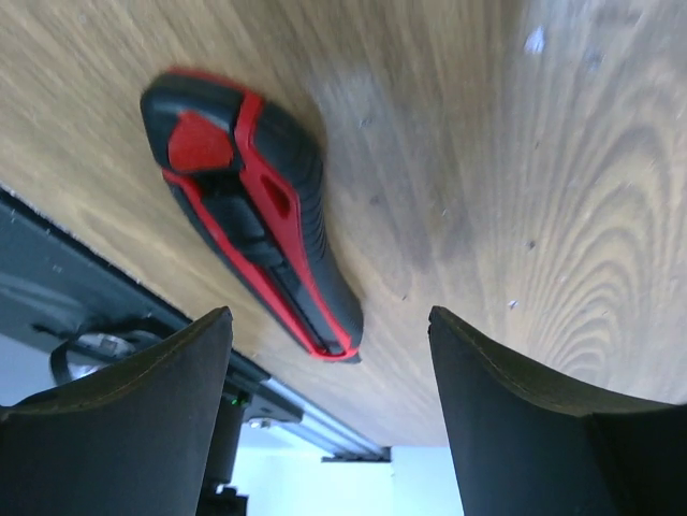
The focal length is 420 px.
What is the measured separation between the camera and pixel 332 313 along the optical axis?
0.166 metres

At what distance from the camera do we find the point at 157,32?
9.0cm

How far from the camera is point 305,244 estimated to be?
12.1cm

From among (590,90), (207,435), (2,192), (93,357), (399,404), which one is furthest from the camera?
(399,404)

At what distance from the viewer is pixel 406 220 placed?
0.449 feet

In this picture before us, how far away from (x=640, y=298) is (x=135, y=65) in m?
0.188

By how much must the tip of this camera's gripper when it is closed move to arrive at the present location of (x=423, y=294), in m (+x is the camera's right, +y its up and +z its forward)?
(0.038, 0.006, 0.027)

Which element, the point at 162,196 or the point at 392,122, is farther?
the point at 162,196

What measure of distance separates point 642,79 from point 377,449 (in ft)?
1.639

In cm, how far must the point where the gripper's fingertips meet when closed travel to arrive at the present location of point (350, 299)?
2.7

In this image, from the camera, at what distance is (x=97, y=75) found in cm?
10.0

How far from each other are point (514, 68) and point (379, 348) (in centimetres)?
16.9

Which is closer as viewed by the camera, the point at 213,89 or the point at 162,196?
the point at 213,89

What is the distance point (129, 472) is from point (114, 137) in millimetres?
87

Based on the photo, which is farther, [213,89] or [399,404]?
[399,404]

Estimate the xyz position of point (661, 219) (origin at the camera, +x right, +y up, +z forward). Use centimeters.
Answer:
(9.5, 1.2, 12.6)

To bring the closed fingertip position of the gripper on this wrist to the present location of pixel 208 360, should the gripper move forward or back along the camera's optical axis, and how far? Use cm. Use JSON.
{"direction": "back", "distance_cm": 2.7}

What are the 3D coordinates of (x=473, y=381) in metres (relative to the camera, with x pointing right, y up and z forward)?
(0.029, -0.028, 0.096)

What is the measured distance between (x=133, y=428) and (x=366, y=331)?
14.3cm

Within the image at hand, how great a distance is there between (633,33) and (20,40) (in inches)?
5.14

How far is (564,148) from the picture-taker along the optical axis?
0.107 m

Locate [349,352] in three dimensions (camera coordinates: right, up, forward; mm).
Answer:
(1, -43, 198)

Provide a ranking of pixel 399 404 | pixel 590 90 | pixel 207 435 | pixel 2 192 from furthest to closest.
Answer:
pixel 399 404, pixel 2 192, pixel 207 435, pixel 590 90

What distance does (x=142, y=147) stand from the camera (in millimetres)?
119

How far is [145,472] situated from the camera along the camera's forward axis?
0.275 feet

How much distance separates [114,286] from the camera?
196mm

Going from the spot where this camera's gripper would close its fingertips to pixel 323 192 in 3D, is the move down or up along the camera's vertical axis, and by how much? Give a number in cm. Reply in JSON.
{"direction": "up", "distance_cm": 4.0}
